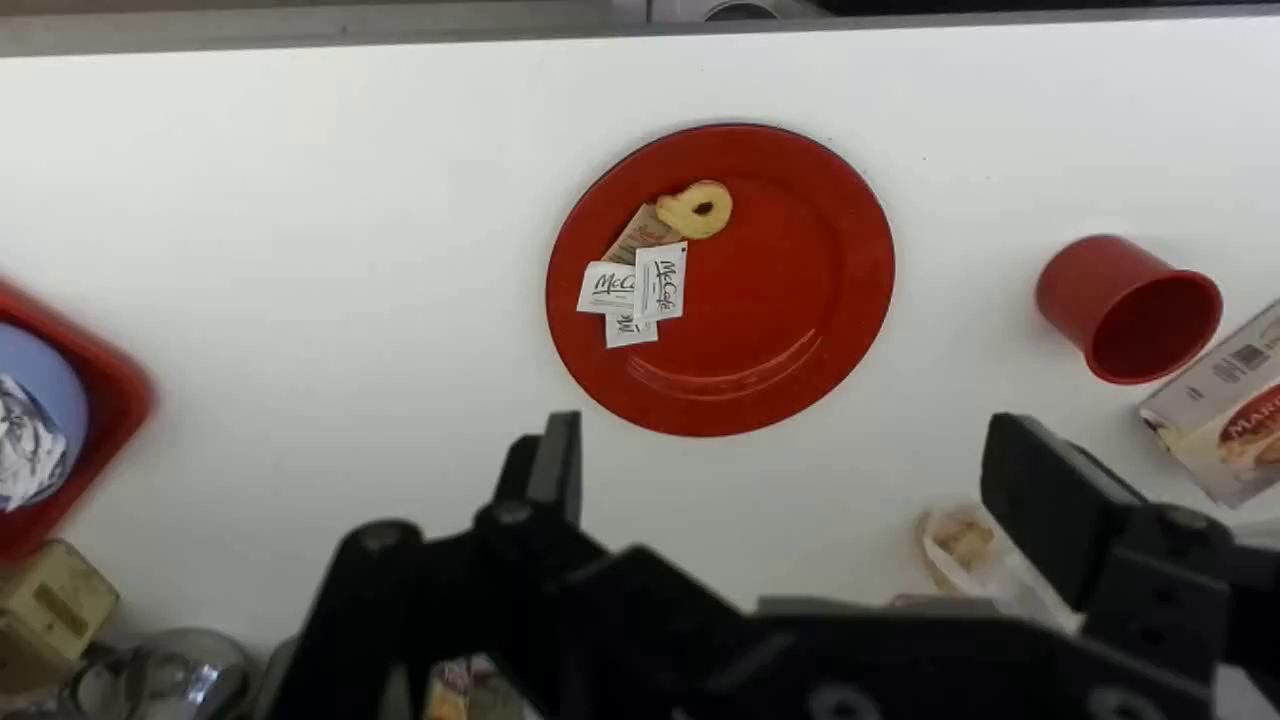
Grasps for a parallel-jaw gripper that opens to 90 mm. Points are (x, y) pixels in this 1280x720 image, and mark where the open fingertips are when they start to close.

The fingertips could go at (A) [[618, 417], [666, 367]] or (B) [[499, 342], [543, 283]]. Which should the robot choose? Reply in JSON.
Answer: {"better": "A", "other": "finger_hits_object"}

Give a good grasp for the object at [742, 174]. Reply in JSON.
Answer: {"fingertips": [[805, 281], [911, 275]]}

